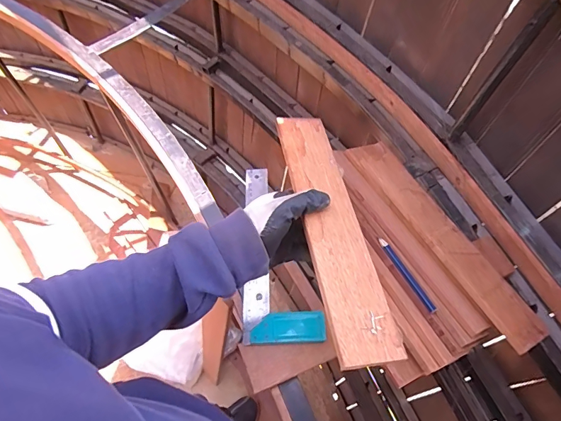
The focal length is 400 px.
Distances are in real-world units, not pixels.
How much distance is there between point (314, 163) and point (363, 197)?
0.405ft

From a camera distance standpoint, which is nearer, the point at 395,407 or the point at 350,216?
the point at 350,216

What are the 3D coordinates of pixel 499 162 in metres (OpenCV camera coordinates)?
(0.349, -0.076, 0.636)

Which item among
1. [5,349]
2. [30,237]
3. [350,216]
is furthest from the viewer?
[30,237]

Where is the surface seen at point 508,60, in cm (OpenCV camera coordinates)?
(30.9, -20.3, 54.0)

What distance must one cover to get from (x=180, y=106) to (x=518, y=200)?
1.093 m

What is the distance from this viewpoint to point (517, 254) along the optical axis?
58.2 centimetres

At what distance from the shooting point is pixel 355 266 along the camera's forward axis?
0.425m

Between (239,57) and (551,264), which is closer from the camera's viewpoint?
(551,264)

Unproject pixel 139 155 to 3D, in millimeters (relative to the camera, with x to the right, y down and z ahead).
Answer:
(-567, -220, 1598)

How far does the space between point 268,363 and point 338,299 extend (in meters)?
0.179

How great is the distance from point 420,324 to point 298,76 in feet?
2.186

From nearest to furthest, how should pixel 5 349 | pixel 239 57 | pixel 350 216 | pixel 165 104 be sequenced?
pixel 5 349 < pixel 350 216 < pixel 239 57 < pixel 165 104

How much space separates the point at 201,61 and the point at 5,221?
104.3 centimetres

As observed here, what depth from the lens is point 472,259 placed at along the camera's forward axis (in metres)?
0.541

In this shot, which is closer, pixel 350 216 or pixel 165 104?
pixel 350 216

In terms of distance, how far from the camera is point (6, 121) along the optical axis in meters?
1.774

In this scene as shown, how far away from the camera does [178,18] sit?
3.719ft

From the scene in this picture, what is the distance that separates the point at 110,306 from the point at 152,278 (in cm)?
5.0

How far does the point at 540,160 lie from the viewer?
571 mm

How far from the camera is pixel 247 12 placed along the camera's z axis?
919 mm

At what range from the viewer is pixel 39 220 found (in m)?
1.510

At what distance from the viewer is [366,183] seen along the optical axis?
2.000ft
